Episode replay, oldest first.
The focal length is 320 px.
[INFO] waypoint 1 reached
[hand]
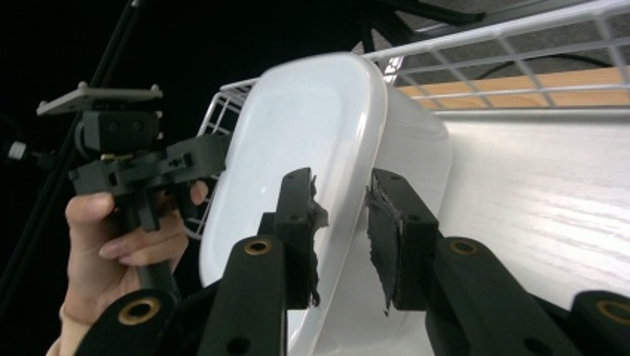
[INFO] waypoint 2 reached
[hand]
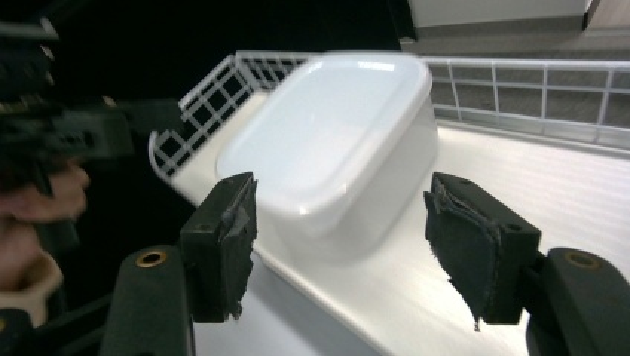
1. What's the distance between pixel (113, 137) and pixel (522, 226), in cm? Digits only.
19.7
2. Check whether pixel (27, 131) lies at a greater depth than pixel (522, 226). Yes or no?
yes
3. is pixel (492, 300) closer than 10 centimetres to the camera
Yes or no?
yes
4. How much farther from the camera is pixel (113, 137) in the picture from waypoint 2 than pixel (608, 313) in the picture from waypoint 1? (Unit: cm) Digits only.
12.9
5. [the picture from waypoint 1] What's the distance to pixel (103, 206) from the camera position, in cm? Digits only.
19.8
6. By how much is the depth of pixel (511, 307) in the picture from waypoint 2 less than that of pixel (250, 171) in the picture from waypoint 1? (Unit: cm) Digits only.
11.7
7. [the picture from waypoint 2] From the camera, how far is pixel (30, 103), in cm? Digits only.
23.0
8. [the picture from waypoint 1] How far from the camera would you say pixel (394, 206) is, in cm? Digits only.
8.0
